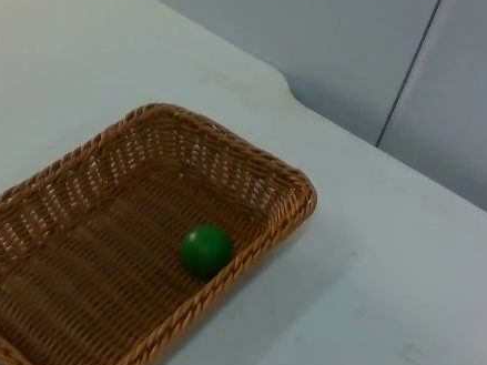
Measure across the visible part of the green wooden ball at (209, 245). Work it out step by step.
Real size: about 4.3 cm
Opposite edges: (186, 269), (223, 232)
Apparent size = sqrt((223 - 186)^2 + (269 - 232)^2) = 52 px
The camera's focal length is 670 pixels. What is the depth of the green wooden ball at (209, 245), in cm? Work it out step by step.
Distance from the camera = focal length * real size / apparent size = 670 * 4.3 / 52 = 55.4 cm
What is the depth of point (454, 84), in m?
0.66
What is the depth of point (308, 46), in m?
0.75
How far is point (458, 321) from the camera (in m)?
0.58
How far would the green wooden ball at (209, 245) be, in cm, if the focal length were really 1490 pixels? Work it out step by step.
Distance from the camera = focal length * real size / apparent size = 1490 * 4.3 / 52 = 123.2 cm
